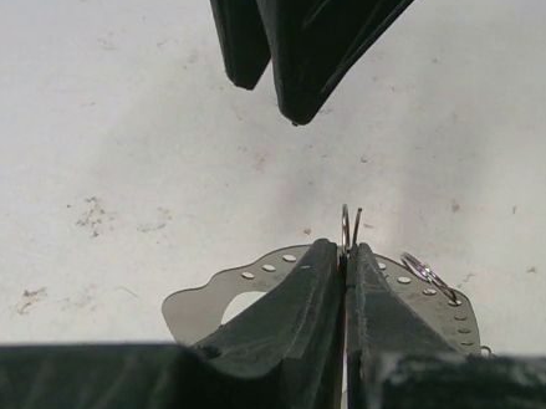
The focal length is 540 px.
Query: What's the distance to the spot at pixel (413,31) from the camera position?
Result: The camera is 50.7 centimeters from the spot at pixel (413,31).
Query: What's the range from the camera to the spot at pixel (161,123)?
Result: Somewhere near 47.3 centimeters.
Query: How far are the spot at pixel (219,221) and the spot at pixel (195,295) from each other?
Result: Somewhere around 5.9 centimeters.
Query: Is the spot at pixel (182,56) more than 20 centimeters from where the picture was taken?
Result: Yes
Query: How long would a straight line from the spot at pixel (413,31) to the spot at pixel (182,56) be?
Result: It comes to 22.4 centimeters.
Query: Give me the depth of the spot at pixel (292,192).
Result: 40.9 centimeters or so.
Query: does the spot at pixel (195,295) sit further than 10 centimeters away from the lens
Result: Yes
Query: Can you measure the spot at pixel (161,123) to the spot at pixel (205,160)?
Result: 6.2 centimeters
